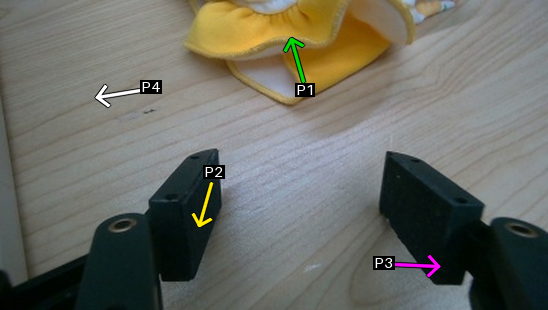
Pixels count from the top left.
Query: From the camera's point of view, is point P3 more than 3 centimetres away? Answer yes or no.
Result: Yes.
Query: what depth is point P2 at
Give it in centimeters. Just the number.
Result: 7.4
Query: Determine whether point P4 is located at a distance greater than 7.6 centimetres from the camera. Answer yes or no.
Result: Yes.
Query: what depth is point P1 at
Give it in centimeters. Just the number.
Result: 11.5
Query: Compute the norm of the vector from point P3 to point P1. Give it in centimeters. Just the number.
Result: 9.4
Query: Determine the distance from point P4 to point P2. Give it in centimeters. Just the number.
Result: 9.8
